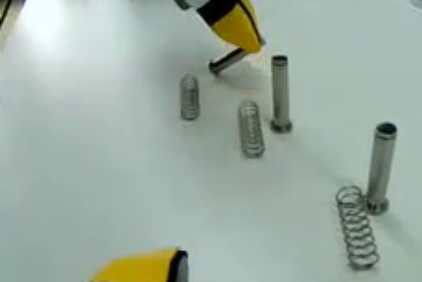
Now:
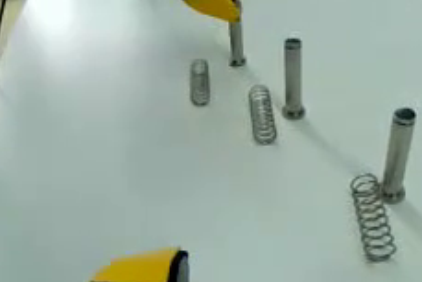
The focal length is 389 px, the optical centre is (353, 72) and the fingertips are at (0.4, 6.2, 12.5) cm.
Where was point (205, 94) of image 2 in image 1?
[194, 109]
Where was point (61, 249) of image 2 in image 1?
[57, 256]
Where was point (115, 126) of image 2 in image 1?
[108, 138]
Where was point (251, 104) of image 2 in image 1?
[240, 118]
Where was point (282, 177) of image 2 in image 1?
[270, 189]
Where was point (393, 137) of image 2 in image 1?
[375, 150]
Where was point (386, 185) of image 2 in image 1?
[370, 196]
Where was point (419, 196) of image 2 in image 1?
[402, 207]
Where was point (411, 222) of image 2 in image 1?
[395, 232]
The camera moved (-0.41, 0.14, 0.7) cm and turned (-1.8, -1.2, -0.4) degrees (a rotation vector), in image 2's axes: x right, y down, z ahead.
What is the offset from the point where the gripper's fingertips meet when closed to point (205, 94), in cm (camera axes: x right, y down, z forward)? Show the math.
Match in image 1: (194, 109)
Lens distortion: too large to triangulate
Depth by eye ≈ 28.6 cm
Right of the camera ≈ -11.5 cm
Down from the camera ≈ 1.7 cm
From the fingertips = (right, down, depth) - fingertips = (-11.5, 1.7, 28.6) - (0.4, 6.2, 12.5) = (-11.9, -4.5, 16.1) cm
Would closing now pinch that exact spot? no
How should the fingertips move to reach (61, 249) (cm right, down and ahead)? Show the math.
Match in image 1: (57, 256)
Lens distortion: too large to triangulate
Depth by eye ≈ 14.8 cm
Right of the camera ≈ -15.5 cm
Down from the camera ≈ 9.5 cm
From the fingertips = (right, down, depth) - fingertips = (-15.5, 9.5, 14.8) - (0.4, 6.2, 12.5) = (-15.9, 3.3, 2.3) cm
Would closing now pinch that exact spot? no
